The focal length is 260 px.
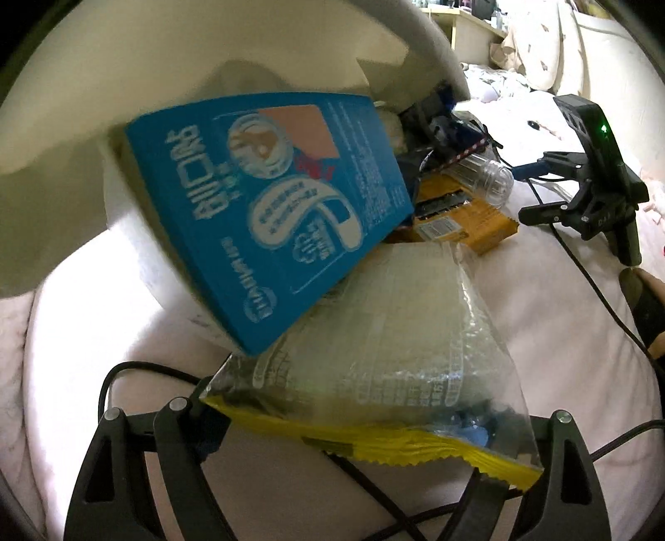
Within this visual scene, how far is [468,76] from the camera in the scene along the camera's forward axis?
0.748 m

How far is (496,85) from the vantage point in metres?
0.693

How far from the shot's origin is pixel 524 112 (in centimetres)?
61.0

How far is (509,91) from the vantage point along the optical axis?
66.5 cm

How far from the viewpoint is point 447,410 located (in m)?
0.056

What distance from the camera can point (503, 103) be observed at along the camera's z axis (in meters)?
0.677

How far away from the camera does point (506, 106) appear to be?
669mm
